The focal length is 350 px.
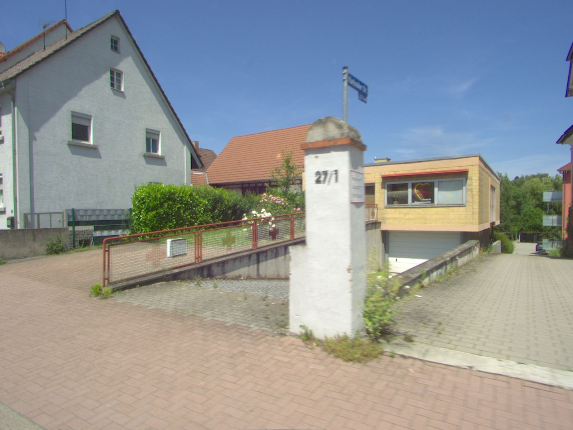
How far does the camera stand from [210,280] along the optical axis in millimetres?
8034

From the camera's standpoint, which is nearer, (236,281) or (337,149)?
(337,149)

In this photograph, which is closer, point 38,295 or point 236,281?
point 38,295

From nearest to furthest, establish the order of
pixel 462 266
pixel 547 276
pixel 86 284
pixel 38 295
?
pixel 38 295
pixel 86 284
pixel 547 276
pixel 462 266

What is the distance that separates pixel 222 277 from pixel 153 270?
1908mm

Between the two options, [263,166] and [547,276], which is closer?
[547,276]

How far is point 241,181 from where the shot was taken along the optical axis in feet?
98.5

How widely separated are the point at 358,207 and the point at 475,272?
26.7 ft

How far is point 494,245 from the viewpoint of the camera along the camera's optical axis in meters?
23.6

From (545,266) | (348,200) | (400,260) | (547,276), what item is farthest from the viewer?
(400,260)

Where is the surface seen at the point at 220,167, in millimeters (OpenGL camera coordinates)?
(-6406, 4360, -33931)

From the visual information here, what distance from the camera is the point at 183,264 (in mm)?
7943

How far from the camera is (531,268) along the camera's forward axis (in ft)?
39.1

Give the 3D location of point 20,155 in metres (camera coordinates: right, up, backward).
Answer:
(-10.97, 2.35, -14.42)

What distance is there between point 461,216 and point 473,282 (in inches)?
339

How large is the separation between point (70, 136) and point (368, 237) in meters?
16.6

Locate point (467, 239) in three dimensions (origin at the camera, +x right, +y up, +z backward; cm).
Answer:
(838, -108, -1641)

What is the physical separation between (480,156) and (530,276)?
24.9 feet

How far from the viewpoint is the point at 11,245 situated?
36.4ft

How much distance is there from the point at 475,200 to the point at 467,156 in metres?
1.97

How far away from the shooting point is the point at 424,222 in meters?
17.1

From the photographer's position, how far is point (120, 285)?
6.54m

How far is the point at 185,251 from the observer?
804 cm
